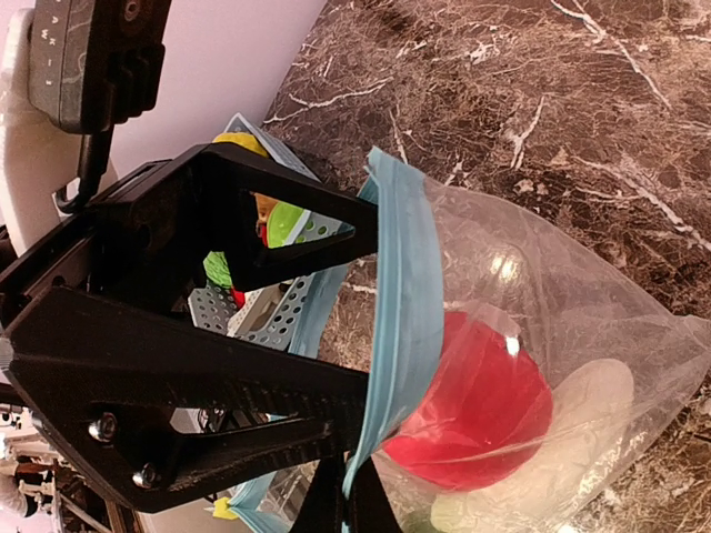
Input: So how far away from us is the spot at [617, 310] in this picture (cm)?
Output: That's 18.8 cm.
Input: So how far away from us is the spot at [312, 420] in this picture (cm)?
Output: That's 7.8 cm.
Input: So how far away from us is the spot at [127, 197] in this picture (cm)?
Output: That's 9.8 cm.
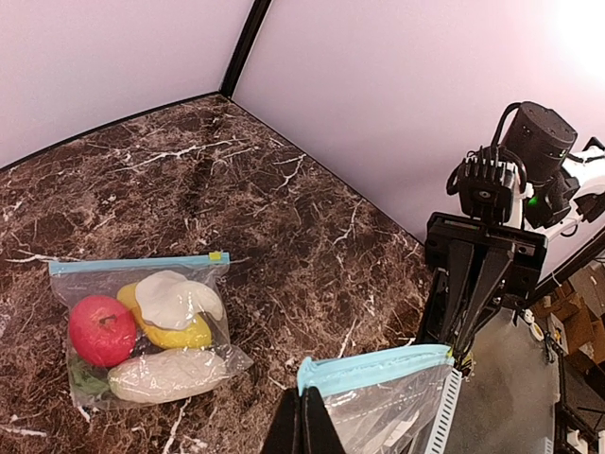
Input: So how far away from us is the spot at [346, 268] in this picture (cm)?
Output: That's 57.2 cm.
Input: So how far away from us is the spot at [284, 431] in this picture (cm)?
Output: That's 6.7 cm.
Input: So how far away from us is the spot at [462, 302] in this picture (cm)?
Output: That's 20.5 cm.
